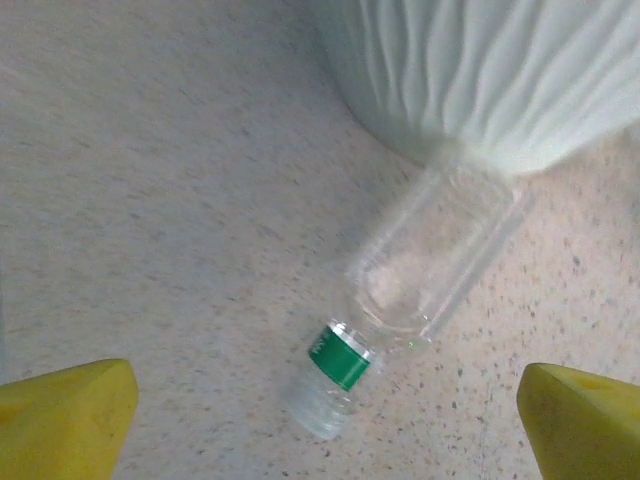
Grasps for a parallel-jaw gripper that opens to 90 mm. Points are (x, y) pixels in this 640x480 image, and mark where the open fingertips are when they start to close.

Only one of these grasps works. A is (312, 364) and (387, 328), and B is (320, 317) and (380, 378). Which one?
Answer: B

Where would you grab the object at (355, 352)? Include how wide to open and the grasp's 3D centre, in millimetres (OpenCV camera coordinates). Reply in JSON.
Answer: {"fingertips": [[294, 350], [382, 398]], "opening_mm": 56, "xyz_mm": [10, 76, 220]}

